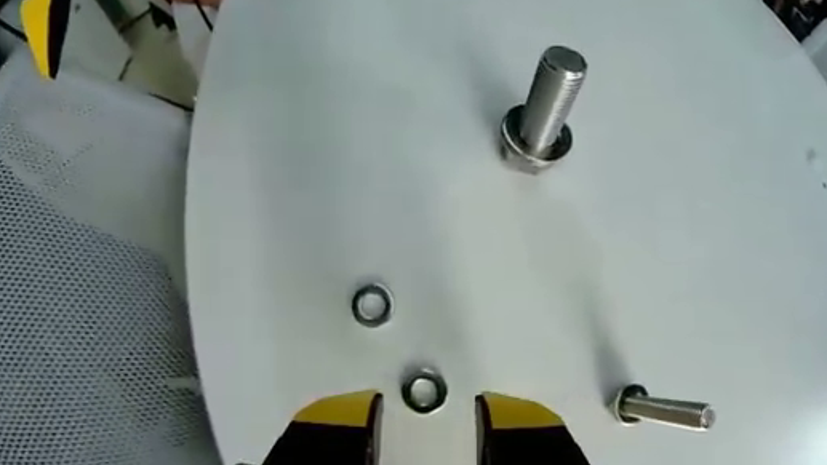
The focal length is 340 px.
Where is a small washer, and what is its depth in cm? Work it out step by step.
Position in the image: (371, 301)
Edge pixels: (372, 283), (372, 326)
Apparent span = 326 - 283 = 43 px
Physical span ≈ 1.9 cm
Distance from the camera = focal length * physical span / apparent span = 340 * 1.9 / 43 = 15.0 cm
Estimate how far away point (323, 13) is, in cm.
22.4
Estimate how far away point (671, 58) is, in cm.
19.6
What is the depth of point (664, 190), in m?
0.16
